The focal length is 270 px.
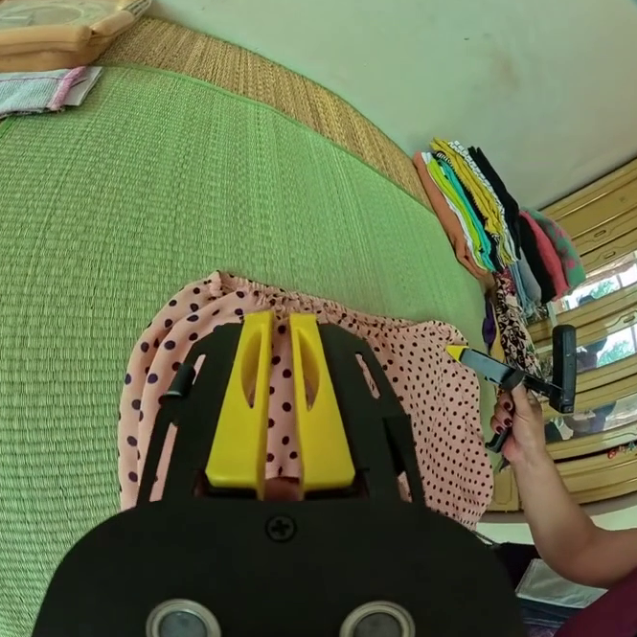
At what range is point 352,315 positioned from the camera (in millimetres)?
422

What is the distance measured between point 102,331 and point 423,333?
527 millimetres

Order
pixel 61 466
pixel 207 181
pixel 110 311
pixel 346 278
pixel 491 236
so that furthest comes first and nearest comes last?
pixel 491 236, pixel 346 278, pixel 207 181, pixel 110 311, pixel 61 466

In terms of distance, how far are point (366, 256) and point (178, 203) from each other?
14.10 inches

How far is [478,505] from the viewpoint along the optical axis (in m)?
0.456

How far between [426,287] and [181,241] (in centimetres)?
60.4

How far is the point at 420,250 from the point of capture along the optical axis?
745mm

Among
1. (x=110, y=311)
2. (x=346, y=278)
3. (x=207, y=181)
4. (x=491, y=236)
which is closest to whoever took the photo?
(x=110, y=311)

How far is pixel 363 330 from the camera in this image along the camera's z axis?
0.417 m

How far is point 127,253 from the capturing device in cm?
23.2

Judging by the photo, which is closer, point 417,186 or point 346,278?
point 346,278

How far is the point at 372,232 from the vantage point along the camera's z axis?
0.577 meters

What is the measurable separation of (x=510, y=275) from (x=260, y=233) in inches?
54.92

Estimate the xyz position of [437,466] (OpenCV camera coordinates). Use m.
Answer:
(0.235, 0.279, 0.446)

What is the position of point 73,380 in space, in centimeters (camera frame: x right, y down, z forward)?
(-21.2, 5.4, 16.7)

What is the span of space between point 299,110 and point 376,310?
54.4cm

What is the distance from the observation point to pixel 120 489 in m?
0.158

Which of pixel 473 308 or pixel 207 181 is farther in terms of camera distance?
pixel 473 308

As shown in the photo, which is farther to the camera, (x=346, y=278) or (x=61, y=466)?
(x=346, y=278)

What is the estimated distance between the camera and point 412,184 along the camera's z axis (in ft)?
3.143

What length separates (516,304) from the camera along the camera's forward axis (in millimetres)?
1081

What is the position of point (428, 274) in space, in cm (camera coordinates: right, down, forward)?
(31.3, -12.4, 72.8)

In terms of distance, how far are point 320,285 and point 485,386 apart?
73.5 cm
